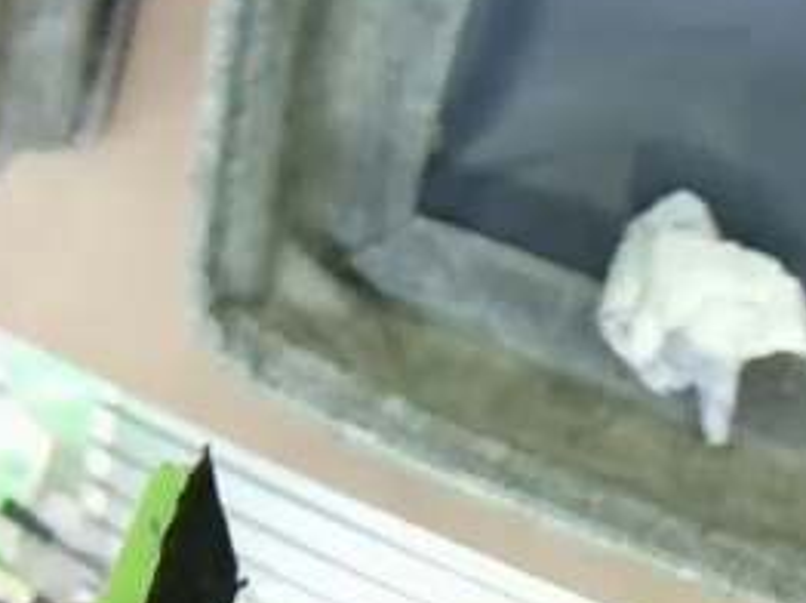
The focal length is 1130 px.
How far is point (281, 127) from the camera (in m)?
0.292
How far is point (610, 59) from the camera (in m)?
0.307
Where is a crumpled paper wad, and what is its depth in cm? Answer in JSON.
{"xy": [706, 309], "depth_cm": 29.1}
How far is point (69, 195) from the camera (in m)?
0.382
